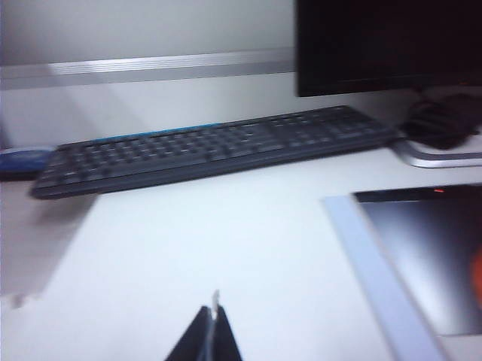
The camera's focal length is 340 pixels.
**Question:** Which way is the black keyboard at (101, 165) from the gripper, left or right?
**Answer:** Left

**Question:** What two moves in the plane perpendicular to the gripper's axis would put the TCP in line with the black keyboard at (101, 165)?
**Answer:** 15.8cm to the left; 9.3cm down

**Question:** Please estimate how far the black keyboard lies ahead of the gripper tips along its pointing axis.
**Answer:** 28.1cm

